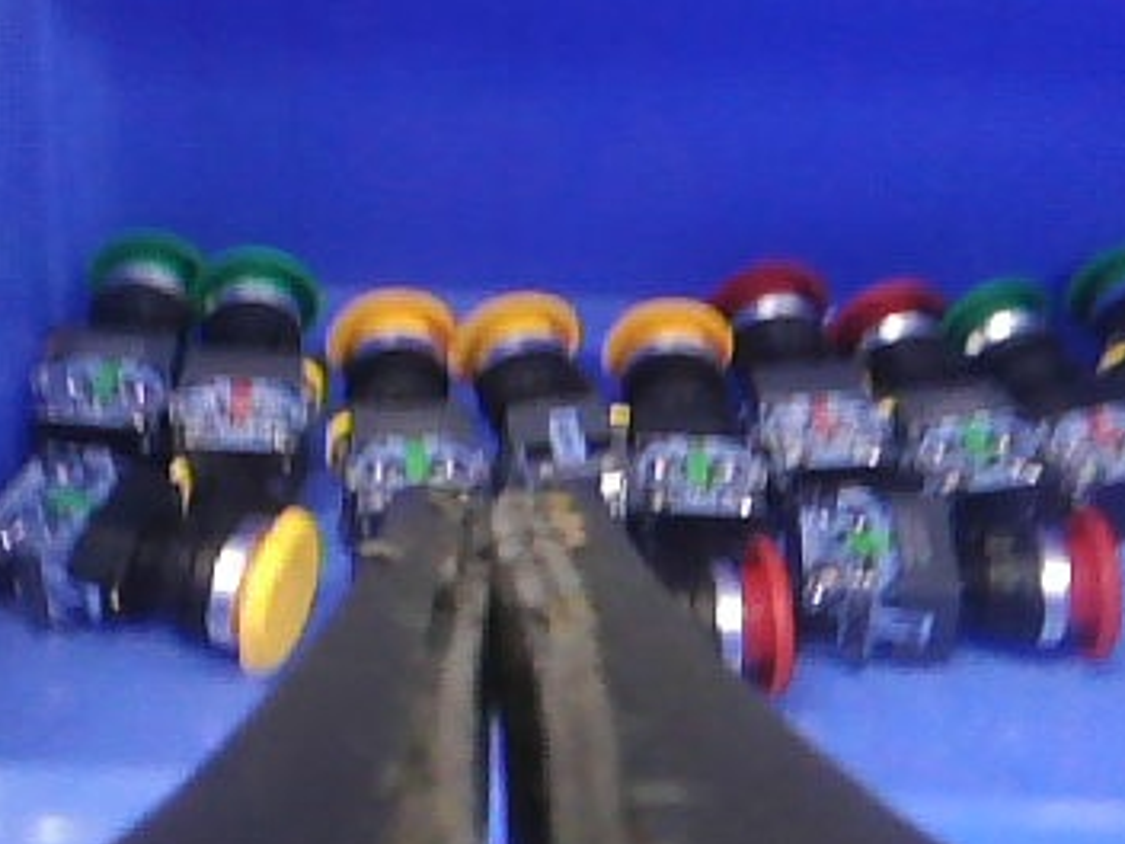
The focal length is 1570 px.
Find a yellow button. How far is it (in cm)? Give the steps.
Position in the image: (273, 605)
Edge pixels: (252, 673), (303, 508)
Size in the image = √((303 - 252)² + (673 - 508)²) = 173 px
Physical size ≈ 4.0 cm
Depth = focal length × physical size / size in the image = 1570 × 4.0 / 173 = 36.3 cm
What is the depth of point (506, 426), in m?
0.417
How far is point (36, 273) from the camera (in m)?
0.432
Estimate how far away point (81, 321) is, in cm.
45.7
